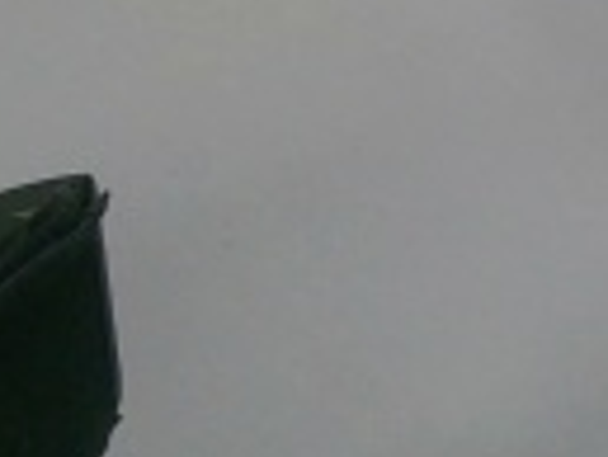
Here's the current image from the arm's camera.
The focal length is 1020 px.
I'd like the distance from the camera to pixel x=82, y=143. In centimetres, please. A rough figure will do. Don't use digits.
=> Nineteen centimetres.
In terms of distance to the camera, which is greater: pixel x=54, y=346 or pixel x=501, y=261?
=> Pixel x=501, y=261.
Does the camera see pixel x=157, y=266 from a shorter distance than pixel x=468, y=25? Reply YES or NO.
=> YES.
